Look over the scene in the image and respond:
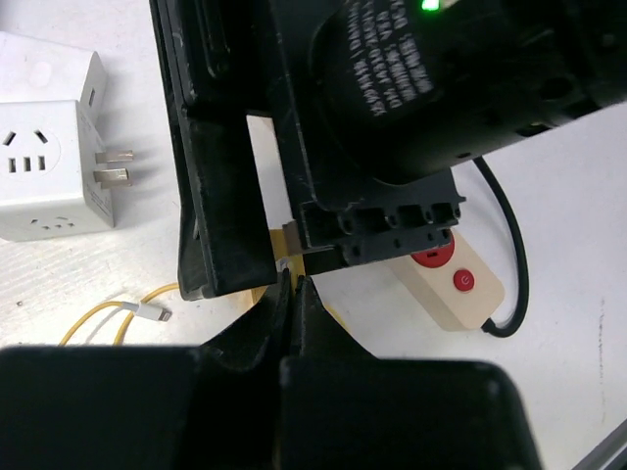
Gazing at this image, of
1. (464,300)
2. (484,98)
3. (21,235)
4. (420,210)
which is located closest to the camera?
(484,98)

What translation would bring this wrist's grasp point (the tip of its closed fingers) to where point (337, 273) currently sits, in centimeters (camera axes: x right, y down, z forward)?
(2.4, 0.8, 12.4)

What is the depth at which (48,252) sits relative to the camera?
0.234 metres

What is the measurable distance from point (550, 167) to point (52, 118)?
380 mm

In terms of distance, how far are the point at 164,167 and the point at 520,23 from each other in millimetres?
238

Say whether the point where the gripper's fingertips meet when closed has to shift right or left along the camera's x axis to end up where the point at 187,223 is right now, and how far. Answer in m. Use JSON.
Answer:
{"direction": "left", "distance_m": 0.043}

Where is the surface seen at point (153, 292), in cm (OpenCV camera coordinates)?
(-9.8, 3.4, 23.5)

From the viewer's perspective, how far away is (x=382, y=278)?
281mm

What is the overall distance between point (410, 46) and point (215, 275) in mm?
72

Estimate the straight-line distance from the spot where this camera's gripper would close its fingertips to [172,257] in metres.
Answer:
0.132

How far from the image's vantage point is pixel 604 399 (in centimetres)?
30.3

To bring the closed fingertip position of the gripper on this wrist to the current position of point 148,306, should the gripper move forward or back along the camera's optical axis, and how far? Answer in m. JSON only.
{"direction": "forward", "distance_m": 0.085}

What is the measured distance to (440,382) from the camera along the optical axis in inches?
1.27

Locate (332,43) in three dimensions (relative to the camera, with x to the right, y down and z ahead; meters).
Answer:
(0.005, -0.050, 0.098)

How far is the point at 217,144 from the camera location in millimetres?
109

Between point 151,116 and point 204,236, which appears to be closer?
point 204,236

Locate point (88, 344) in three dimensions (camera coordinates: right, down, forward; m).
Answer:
(-0.137, 0.065, 0.232)

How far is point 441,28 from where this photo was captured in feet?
0.254

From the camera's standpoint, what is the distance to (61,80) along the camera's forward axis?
0.228 meters

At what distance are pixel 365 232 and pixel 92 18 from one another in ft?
0.937

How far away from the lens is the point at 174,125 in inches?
5.03

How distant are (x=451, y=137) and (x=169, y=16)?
8.4cm

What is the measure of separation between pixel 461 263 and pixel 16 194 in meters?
0.264

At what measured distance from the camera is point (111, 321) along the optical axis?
0.763 ft

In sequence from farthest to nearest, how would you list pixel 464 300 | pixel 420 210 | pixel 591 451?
pixel 591 451, pixel 464 300, pixel 420 210

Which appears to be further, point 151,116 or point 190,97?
point 151,116

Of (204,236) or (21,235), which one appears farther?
(21,235)
